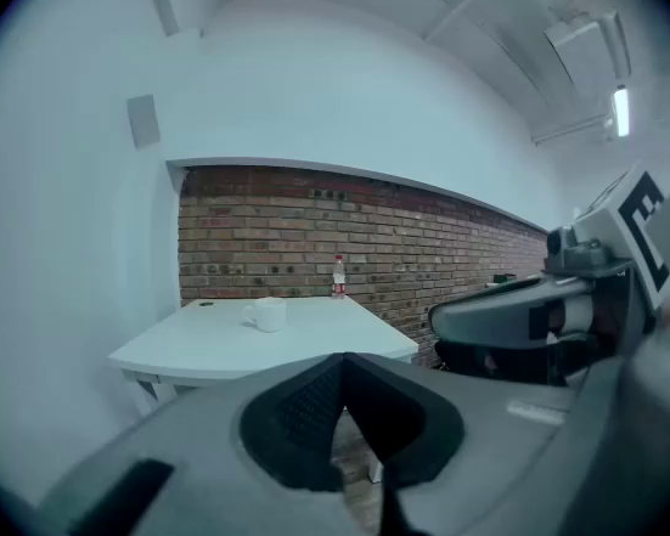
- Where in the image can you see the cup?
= (266, 314)
